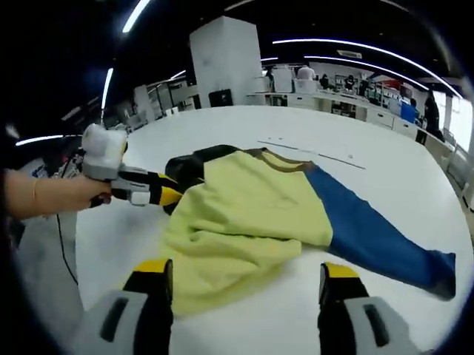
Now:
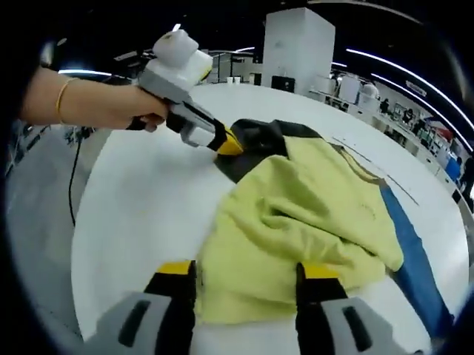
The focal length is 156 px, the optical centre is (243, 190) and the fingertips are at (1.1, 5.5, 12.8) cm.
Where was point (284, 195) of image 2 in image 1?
[200, 216]
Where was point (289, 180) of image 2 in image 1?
[200, 204]
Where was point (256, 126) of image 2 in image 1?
[180, 163]
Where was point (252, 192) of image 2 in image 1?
[180, 222]
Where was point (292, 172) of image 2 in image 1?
[200, 198]
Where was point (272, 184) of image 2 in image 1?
[192, 210]
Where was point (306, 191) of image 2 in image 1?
[211, 209]
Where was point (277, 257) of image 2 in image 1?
[203, 261]
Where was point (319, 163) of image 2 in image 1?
[233, 176]
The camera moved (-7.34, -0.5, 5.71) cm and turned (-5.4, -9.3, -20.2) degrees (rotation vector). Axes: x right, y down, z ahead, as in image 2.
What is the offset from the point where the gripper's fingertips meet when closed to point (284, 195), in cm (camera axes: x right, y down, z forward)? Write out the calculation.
Match in image 1: (200, 216)
Lens distortion: small
Without the rotation = (200, 216) rotated by (5.4, 9.3, 20.2) degrees = (223, 189)
Disparity in x = 223 - 284 = -61 px
Pixels from centre = 223 - 243 = -20 px
Depth = (focal length × move right - pixels from centre × move ahead) / disparity = (156 × (-7.34) - (-20) × 5.71) / (-61) = (-1145.04 - (-114.2)) / (-61) = -1030.84 / (-61) = 16.9 cm
Right of the camera = (x - centre x) × depth / focal length = (284 - 243) × 16.9 / 156 = 4.4 cm
Down from the camera = (y - centre y) × depth / focal length = (195 - 190) × 16.9 / 156 = 0.5 cm
Offset = (right, down, depth) - fingertips = (4.4, 0.5, 16.9) - (1.1, 5.5, 12.8) = (3.3, -5.0, 4.1) cm
Between the fingers? no
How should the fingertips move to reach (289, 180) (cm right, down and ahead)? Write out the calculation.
Match in image 1: (200, 204)
Lens distortion: small
Without the rotation = (200, 204) rotated by (5.4, 9.3, 20.2) degrees = (226, 178)
Disparity in x = 226 - 289 = -63 px
Pixels from centre = 226 - 243 = -17 px
Depth = (focal length × move right - pixels from centre × move ahead) / disparity = (156 × (-7.34) - (-17) × 5.71) / (-63) = (-1145.04 - (-97.07)) / (-63) = -1047.97 / (-63) = 16.6 cm
Right of the camera ≈ 5.1 cm
Down from the camera ≈ -1.2 cm
Offset = (right, down, depth) - fingertips = (5.1, -1.2, 16.6) - (1.1, 5.5, 12.8) = (4.0, -6.7, 3.8) cm
Between the fingers? no
